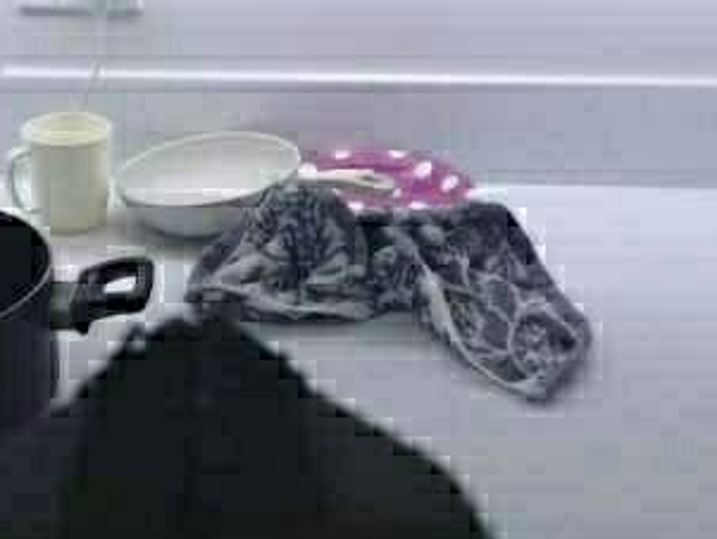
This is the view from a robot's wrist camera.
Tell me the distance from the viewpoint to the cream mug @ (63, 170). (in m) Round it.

About 1.23 m.

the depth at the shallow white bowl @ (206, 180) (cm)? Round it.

About 130 cm.

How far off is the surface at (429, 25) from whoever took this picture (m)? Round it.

About 1.32 m.

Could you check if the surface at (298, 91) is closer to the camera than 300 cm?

Yes.

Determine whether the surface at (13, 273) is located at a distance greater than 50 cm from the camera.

Yes.

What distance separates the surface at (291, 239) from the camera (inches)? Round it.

About 45 in.

